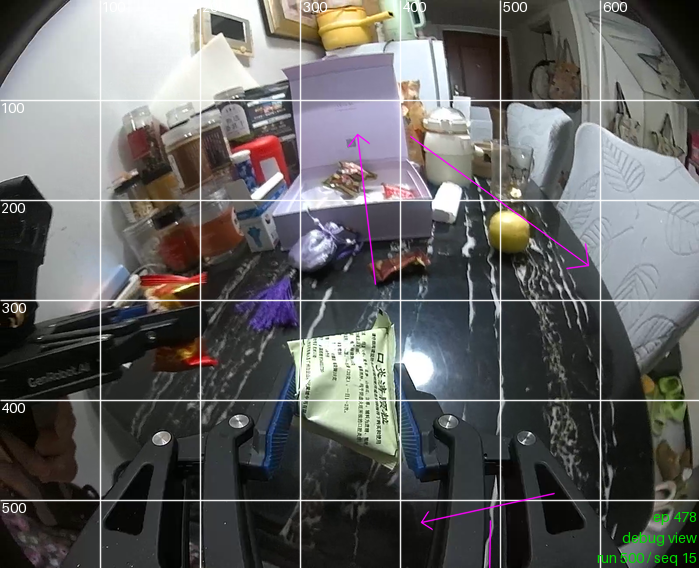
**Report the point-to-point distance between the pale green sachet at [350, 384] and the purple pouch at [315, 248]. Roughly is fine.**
About 9 inches, straight-line.

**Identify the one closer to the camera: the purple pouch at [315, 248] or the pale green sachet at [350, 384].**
The pale green sachet, by the look of it.

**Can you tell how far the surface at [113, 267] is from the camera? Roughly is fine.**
Depth: 13 inches.

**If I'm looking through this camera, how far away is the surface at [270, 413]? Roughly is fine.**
Its depth is about 3 inches.

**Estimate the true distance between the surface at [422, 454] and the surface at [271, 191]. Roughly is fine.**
Approximately 16 inches.

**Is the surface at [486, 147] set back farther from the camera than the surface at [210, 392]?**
yes

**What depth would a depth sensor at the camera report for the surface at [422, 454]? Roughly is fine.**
The surface at [422, 454] sits about 3 inches away.

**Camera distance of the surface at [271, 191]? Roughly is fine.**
I'd estimate 15 inches.

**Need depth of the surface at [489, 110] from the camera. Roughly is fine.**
The depth is 27 inches.

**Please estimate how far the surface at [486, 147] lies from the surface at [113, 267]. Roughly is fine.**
The distance is about 32 inches.

